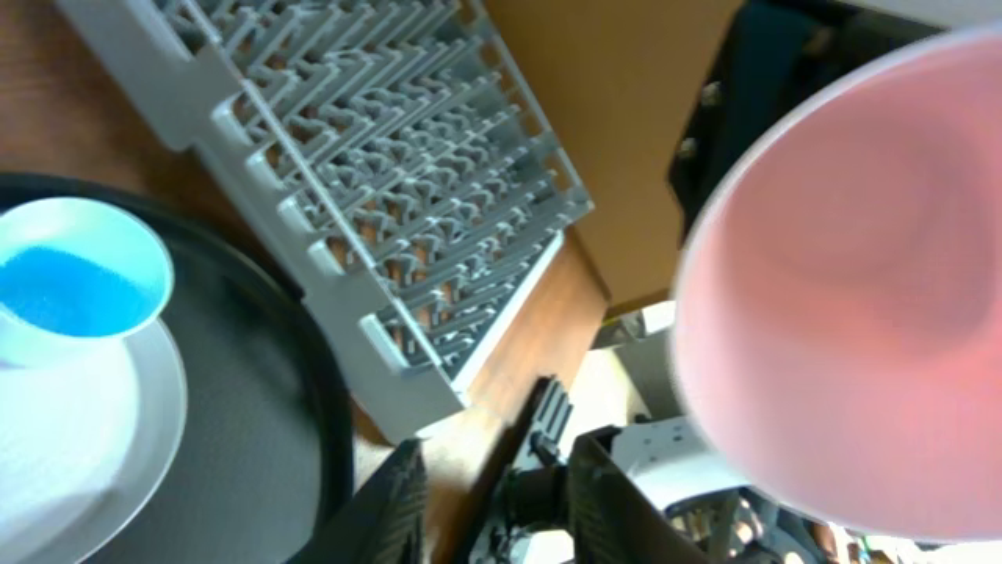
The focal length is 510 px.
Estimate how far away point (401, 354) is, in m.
0.431
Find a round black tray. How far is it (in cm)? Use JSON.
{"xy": [255, 486], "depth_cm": 36.5}
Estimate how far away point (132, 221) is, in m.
0.281
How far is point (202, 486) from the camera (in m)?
0.339
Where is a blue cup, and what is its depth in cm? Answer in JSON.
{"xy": [85, 257], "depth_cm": 28.8}
